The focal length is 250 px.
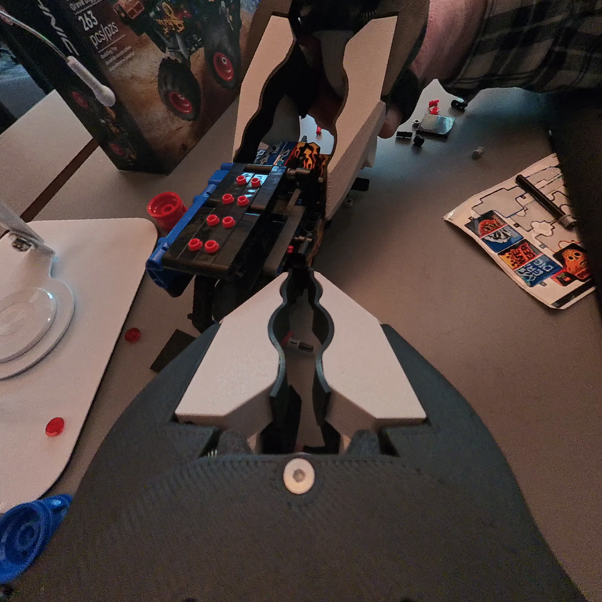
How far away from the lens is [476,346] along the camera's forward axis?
16.5cm

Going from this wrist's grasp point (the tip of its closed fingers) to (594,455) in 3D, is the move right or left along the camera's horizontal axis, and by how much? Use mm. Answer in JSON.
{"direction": "right", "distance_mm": 155}

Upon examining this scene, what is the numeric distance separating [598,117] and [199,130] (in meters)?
0.386

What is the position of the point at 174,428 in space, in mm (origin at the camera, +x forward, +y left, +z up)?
(61, 31, -31)

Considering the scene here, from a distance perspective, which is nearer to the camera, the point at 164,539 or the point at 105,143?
the point at 164,539

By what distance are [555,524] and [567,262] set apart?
166 millimetres

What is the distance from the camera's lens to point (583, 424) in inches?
5.53

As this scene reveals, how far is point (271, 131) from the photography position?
0.597ft

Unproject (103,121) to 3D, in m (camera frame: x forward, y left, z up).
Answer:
(0.237, 0.185, 0.169)

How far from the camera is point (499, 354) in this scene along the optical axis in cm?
16.1

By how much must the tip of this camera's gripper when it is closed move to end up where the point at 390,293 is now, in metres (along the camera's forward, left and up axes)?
(0.036, -0.067, -0.010)

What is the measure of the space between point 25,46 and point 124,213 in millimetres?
130

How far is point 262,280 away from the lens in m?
0.137

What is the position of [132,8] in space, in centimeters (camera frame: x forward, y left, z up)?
(20.0, 13.4, 23.2)

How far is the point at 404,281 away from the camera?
0.191 m

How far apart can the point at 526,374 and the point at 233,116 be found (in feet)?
1.283

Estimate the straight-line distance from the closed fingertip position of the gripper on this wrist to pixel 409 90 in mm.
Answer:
135

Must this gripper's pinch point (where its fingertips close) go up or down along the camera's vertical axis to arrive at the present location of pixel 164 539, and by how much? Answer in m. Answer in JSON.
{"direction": "down", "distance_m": 0.055}

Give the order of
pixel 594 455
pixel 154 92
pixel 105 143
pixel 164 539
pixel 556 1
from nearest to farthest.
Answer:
pixel 164 539 → pixel 594 455 → pixel 556 1 → pixel 154 92 → pixel 105 143

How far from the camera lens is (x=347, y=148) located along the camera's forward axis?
139mm

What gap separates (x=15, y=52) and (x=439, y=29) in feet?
3.426

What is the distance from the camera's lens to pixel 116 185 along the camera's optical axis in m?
0.278

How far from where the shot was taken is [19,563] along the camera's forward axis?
12.8 centimetres

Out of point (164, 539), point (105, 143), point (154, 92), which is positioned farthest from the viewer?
point (105, 143)

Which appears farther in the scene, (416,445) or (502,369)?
(502,369)

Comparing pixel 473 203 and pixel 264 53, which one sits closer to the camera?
pixel 264 53

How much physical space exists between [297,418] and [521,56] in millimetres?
329
